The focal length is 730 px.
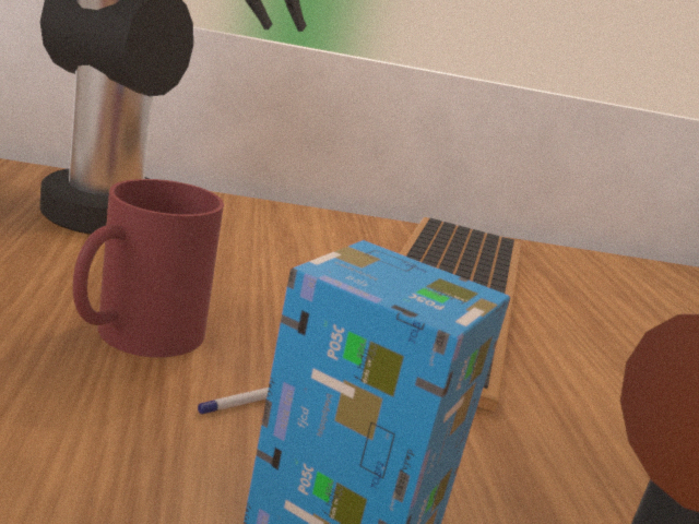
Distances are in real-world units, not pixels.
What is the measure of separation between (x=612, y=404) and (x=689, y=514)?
33.7cm

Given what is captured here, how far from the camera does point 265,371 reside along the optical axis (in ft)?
1.80

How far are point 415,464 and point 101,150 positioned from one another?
20.81 inches

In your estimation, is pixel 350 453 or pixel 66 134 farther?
pixel 66 134

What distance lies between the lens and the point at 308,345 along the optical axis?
0.33 m

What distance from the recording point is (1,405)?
17.54 inches

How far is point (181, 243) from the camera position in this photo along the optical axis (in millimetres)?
508

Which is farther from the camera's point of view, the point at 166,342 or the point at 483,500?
the point at 166,342

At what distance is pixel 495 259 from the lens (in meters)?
0.87

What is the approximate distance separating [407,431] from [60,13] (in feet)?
1.86

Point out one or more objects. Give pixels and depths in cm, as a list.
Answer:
- mug [153,266]: 50.8 cm

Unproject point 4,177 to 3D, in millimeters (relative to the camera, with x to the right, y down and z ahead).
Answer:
(-401, -99, 835)

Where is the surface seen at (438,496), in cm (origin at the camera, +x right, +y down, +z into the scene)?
(4.4, 11.7, 36.7)

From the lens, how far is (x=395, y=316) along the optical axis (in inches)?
12.03

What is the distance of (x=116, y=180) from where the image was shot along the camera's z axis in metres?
0.74

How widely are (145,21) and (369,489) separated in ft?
1.67

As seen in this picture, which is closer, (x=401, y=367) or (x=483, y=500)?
(x=401, y=367)

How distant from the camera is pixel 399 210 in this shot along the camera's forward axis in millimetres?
1017
